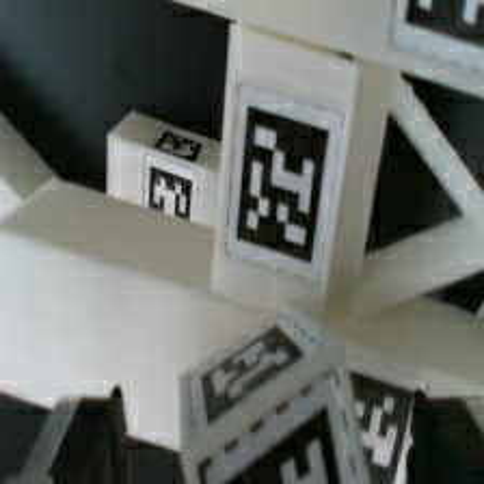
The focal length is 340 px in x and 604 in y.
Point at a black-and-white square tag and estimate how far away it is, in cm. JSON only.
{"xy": [286, 150], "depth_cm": 8.4}
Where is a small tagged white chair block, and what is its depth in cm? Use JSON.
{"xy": [290, 106], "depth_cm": 8.2}
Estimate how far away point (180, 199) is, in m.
0.163
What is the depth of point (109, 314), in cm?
9.4
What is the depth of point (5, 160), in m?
0.171
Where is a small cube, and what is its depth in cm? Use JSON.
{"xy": [275, 405], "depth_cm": 5.9}
